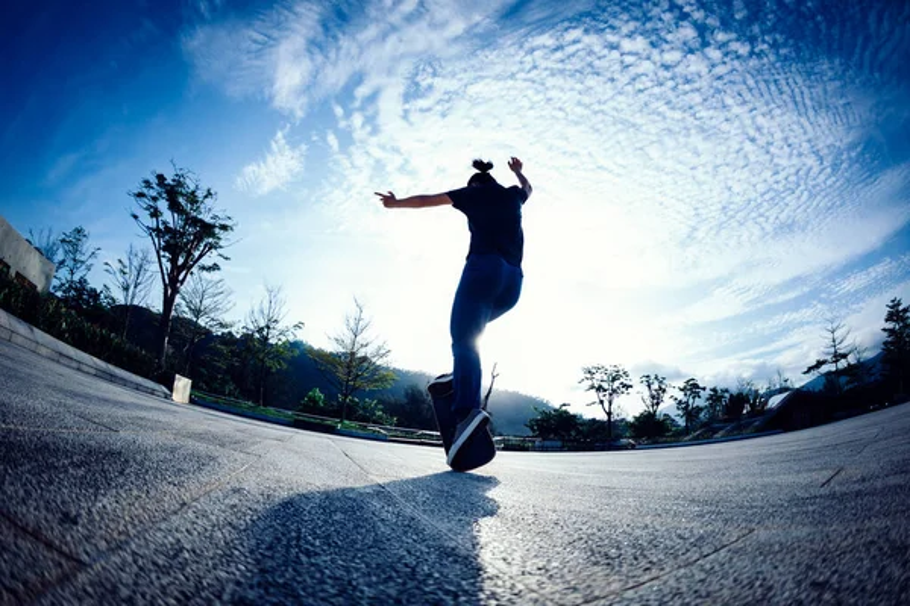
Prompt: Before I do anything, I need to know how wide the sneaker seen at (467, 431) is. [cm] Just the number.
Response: 8.7

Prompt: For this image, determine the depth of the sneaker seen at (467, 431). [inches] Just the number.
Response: 80.9

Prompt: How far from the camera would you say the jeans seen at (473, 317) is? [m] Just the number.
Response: 2.217

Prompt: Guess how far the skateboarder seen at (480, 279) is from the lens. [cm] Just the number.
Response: 224.9

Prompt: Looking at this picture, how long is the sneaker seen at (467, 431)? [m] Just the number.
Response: 0.286

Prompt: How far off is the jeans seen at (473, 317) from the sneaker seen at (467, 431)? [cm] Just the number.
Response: 55.0

